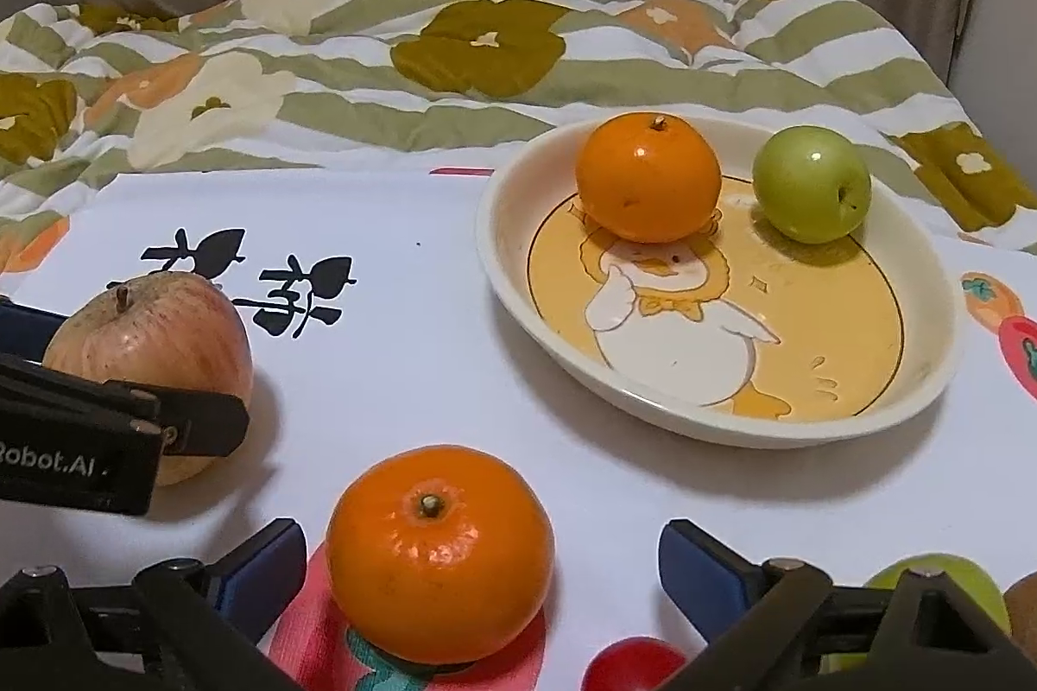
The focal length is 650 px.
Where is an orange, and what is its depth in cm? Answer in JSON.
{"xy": [441, 552], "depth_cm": 14.3}
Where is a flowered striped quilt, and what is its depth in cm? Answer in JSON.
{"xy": [380, 78], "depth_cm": 81.3}
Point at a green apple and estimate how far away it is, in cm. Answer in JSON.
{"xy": [811, 183], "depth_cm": 23.4}
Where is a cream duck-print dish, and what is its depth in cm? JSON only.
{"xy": [924, 381], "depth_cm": 17.7}
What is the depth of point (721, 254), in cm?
26.1
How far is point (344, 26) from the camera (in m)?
0.978
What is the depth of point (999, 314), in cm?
23.9
